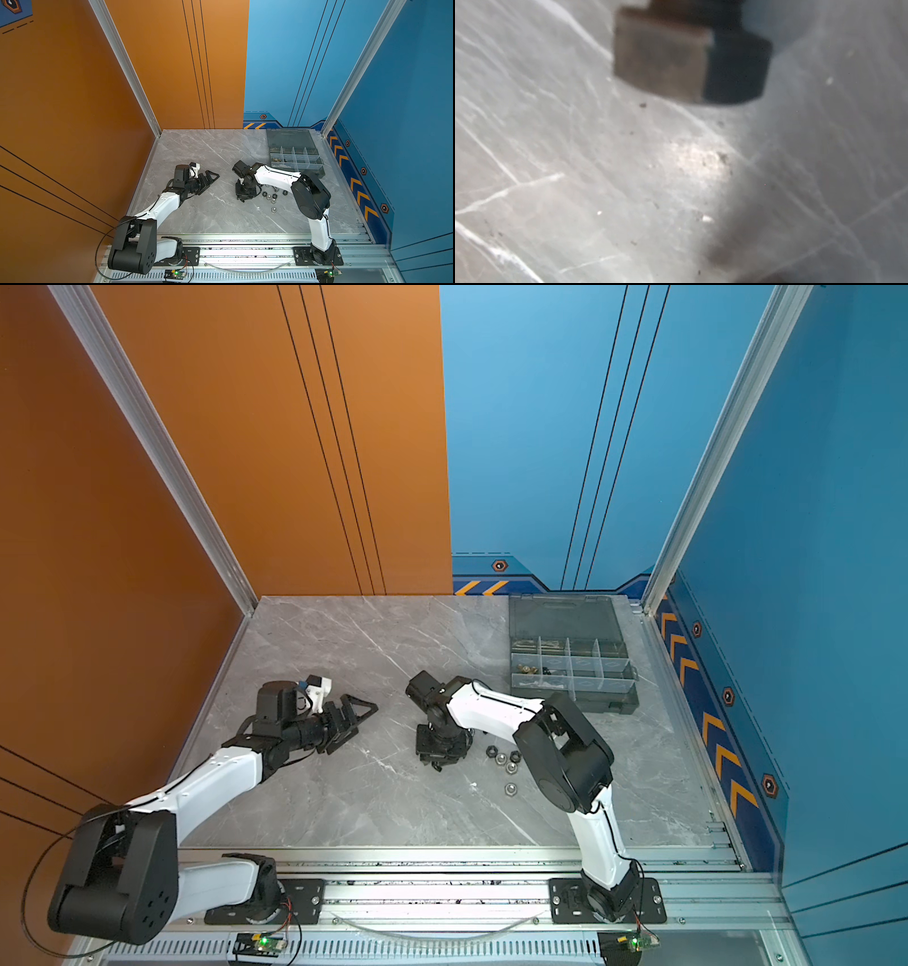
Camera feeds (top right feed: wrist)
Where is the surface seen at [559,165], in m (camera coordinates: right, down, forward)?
(-0.035, 0.007, 0.098)

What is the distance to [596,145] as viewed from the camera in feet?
0.29

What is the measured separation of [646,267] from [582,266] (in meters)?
0.03

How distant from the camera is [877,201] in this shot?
0.202ft

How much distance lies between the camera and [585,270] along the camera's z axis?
11.8cm

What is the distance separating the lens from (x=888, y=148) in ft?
0.18

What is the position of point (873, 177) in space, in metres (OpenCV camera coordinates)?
(0.042, 0.007, 0.060)

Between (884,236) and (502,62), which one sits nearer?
(884,236)

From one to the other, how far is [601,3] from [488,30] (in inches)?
1.36

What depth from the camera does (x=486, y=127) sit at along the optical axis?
0.340 ft

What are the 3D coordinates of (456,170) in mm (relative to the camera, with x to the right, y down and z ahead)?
(-76, 10, 121)

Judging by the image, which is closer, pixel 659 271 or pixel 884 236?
pixel 884 236

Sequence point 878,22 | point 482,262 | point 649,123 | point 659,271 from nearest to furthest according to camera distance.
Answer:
point 878,22 → point 649,123 → point 659,271 → point 482,262

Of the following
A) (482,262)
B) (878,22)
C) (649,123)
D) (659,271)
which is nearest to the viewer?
(878,22)

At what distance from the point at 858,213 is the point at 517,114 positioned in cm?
9.4

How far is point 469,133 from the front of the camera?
108 mm

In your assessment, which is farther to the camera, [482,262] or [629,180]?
[482,262]

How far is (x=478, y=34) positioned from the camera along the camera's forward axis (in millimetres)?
89

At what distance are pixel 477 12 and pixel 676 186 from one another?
0.06m

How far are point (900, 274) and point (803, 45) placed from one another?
58 mm

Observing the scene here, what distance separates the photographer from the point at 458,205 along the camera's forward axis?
0.13m

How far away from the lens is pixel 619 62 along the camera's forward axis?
0.05 m
